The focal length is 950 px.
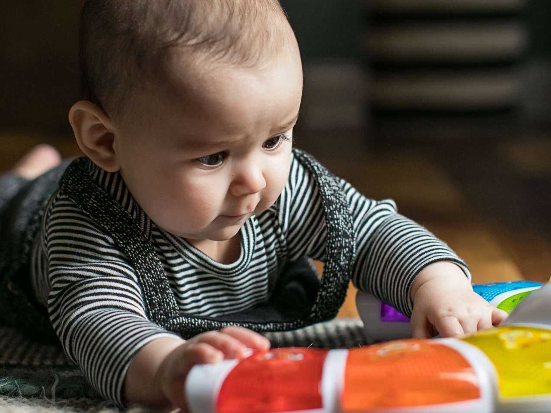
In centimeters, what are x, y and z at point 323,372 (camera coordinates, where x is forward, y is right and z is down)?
(48, 2, 8)

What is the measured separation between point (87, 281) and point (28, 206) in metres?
0.27

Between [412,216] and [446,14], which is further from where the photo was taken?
[446,14]

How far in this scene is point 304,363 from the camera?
0.49 m

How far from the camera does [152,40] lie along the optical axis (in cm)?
56

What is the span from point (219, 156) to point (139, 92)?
0.06 metres

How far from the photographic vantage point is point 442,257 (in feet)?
2.23

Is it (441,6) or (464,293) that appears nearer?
(464,293)

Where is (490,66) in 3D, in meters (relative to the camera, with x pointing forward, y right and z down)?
(2.50, 0.56, -0.36)

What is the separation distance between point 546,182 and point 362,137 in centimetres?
87

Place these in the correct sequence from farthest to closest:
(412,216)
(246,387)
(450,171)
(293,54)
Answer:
(450,171) > (412,216) > (293,54) > (246,387)

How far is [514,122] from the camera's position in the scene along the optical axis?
2.60 meters

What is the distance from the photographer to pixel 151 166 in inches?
23.4

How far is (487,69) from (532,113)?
35 centimetres

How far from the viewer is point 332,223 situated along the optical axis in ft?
2.34

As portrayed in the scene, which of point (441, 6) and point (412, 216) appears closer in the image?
point (412, 216)

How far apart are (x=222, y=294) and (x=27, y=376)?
0.49ft

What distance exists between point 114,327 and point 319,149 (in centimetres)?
152

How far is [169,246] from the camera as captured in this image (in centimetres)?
66

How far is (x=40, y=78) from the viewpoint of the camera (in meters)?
2.84

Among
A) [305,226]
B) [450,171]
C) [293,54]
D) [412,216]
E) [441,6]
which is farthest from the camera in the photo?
[441,6]

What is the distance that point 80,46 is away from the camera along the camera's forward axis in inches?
24.7

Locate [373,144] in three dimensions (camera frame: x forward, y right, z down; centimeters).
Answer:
(219, 22, -14)
